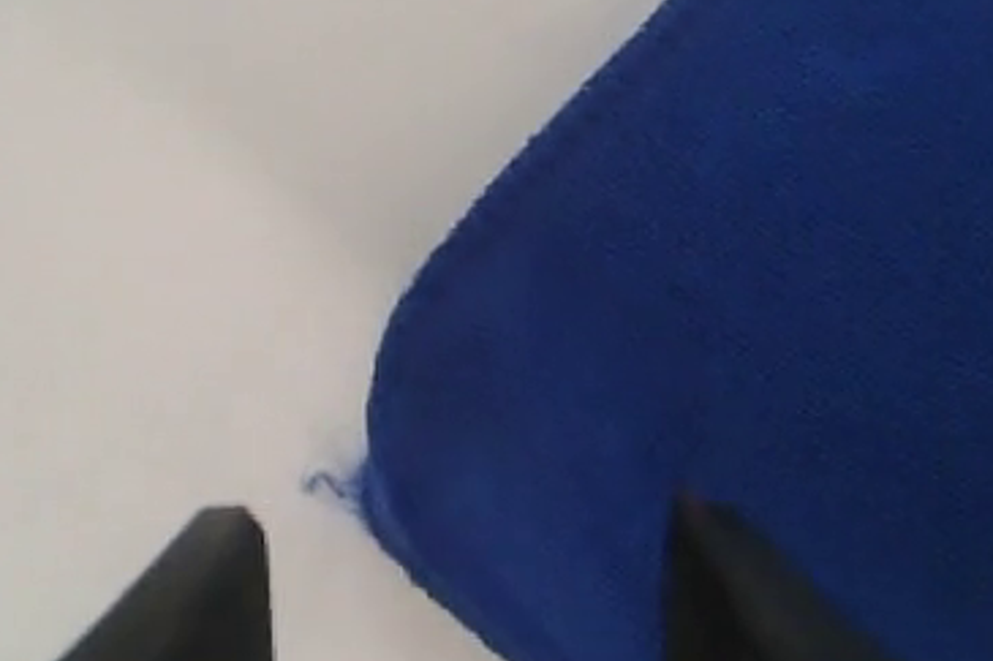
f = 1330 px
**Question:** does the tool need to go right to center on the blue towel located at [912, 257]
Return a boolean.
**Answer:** True

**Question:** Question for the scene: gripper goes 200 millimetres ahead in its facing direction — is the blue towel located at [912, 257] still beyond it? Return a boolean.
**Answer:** False

